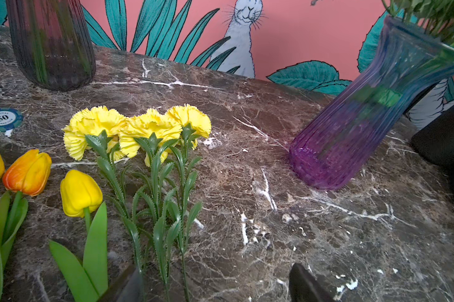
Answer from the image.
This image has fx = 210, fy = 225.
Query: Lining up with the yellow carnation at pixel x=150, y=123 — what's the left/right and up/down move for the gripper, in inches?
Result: left by 2.9 in and up by 0.2 in
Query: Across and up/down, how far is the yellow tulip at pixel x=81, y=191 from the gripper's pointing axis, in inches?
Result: left by 5.0 in and down by 1.3 in
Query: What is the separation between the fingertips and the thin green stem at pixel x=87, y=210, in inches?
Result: approximately 6.5 in
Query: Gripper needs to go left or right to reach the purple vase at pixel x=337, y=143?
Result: right
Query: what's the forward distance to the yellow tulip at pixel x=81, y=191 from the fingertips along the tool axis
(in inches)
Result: approximately 4.2 in
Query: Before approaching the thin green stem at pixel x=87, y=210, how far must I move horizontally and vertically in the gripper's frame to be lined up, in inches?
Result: left by 4.8 in and down by 2.0 in
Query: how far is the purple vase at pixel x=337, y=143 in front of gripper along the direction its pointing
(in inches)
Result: approximately 8.3 in
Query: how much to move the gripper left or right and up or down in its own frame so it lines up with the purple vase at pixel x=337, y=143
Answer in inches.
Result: right by 6.9 in and down by 1.3 in
